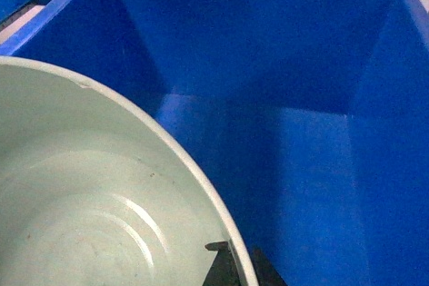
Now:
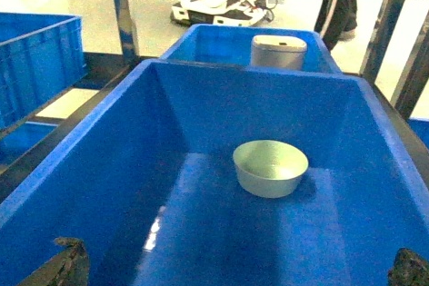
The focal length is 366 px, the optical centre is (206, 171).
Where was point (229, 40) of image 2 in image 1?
out of view
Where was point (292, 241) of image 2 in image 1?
[294, 220]
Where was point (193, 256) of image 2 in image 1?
hidden
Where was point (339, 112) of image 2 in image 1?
[368, 37]
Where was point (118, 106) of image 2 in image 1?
[41, 37]
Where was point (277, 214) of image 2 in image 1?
[277, 181]
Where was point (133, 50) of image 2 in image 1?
out of view
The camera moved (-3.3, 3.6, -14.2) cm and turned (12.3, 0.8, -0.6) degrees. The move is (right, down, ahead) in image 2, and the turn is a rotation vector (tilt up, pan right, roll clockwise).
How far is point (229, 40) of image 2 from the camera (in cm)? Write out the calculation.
Match in image 1: out of view, so can't triangulate
Depth ≈ 97.7 cm
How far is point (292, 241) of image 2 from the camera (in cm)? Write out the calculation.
Match in image 1: (294, 220)
Lens distortion: small
With the camera's turn undone = (294, 220) rotated by (-12.3, -0.8, 0.6) degrees = (292, 304)
Shift in y = 304 - 241 = 63 px
Pixels from centre = 304 - 171 = 133 px
Depth = (focal length * move down - pixels from centre * move ahead) / shift = (366 * 3.6 - 133 * (-14.2)) / 63 = (1317.6 - (-1888.6)) / 63 = 3206.2 / 63 = 50.9 cm
